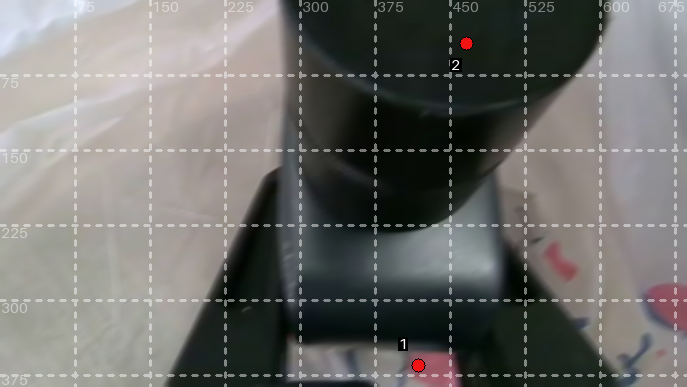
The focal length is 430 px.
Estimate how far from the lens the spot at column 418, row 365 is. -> 163 millimetres
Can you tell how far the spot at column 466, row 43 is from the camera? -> 45 millimetres
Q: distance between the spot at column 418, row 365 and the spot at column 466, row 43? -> 144 millimetres
